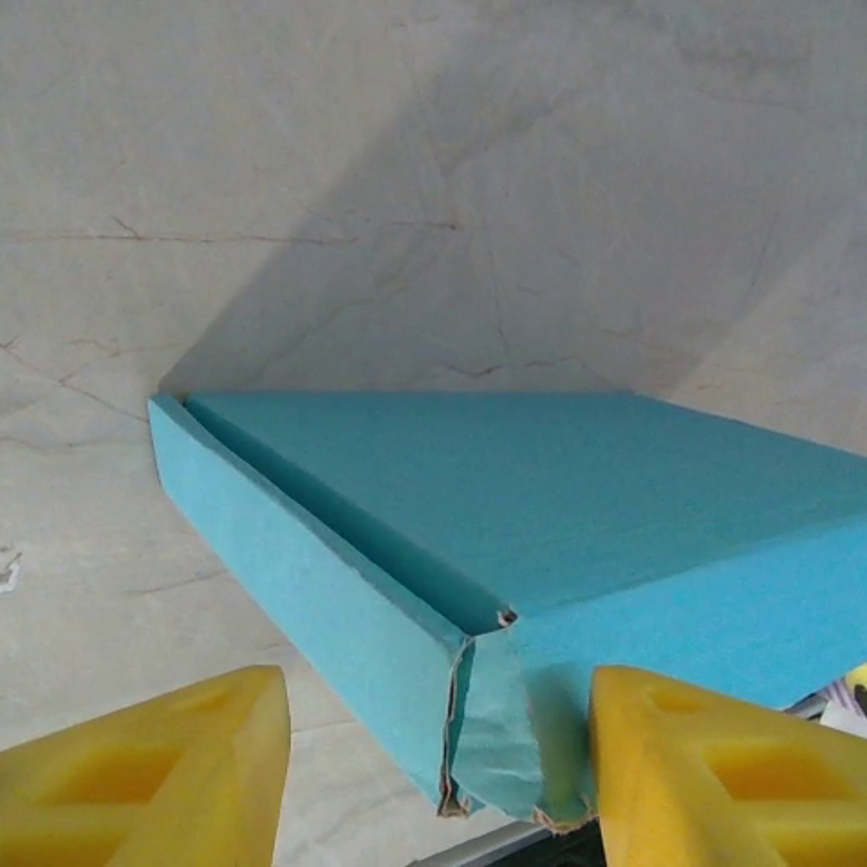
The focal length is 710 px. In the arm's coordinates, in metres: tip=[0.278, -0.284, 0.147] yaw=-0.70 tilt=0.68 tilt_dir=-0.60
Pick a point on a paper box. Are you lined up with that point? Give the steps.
Paper box: pixel (459, 551)
Spot straight below the gripper: (417, 687)
Error right in the picture ≈ 0.016 m
Error up in the picture ≈ 0.010 m
Picture right, in the arm's axes = (cos(yaw), sin(yaw)) = (cos(-0.70), sin(-0.70)) = (0.765, -0.644)
Picture up, in the arm's axes = (-sin(yaw), cos(yaw)) = (0.644, 0.765)
Move = error right × picture right + error up × picture up = 0.016 × (0.765, -0.644) + 0.010 × (0.644, 0.765) = (0.019, -0.003) m
New position = tip + move = (0.278, -0.284) + (0.019, -0.003) = (0.297, -0.287) m
Distance to move = √(0.019² + (-0.003)²) = 0.019 m
Lined up (within 0.02 m)? 0.019 < 0.02, so yes
